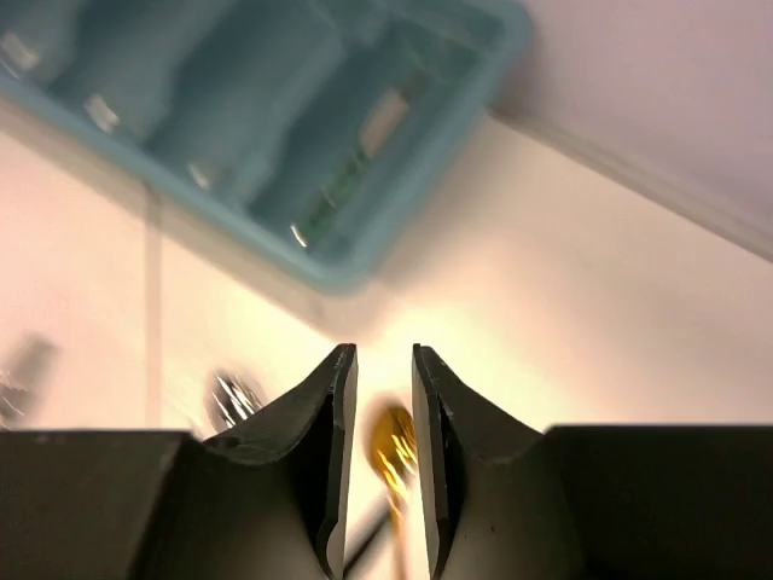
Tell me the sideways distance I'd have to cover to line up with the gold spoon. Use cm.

Maybe 0.8 cm right.

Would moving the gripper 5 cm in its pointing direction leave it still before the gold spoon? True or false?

true

